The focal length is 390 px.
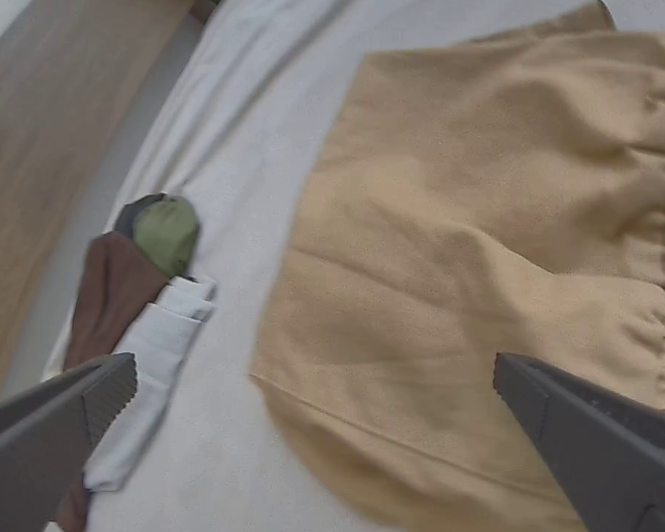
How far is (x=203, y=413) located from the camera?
32.0 centimetres

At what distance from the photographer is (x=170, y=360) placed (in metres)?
0.364

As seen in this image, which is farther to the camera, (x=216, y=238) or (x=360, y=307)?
(x=216, y=238)

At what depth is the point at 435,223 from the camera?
0.158 metres

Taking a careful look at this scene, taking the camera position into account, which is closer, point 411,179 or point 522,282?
point 522,282

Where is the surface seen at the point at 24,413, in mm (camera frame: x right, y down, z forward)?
(-56, 31, 60)

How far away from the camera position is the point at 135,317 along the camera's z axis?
0.408 meters

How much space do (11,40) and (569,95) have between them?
114.5cm

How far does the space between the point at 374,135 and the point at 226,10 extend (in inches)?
39.36

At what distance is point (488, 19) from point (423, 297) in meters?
0.222

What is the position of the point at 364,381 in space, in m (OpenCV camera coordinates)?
(0.013, 0.048, 0.163)

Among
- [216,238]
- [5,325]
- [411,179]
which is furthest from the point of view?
[5,325]

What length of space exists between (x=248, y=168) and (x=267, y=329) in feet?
0.832

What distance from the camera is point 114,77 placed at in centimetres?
85.1

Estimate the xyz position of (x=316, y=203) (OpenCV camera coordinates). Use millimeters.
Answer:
(-10, -37, 228)

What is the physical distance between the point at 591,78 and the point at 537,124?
0.032m

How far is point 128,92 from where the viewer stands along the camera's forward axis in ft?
2.883

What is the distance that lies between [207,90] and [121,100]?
382 mm

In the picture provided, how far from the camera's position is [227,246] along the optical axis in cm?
39.1

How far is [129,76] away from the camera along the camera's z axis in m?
0.877

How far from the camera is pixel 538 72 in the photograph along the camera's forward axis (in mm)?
162

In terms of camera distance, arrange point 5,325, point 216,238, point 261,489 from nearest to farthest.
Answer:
point 261,489, point 216,238, point 5,325

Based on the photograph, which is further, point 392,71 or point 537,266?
point 392,71
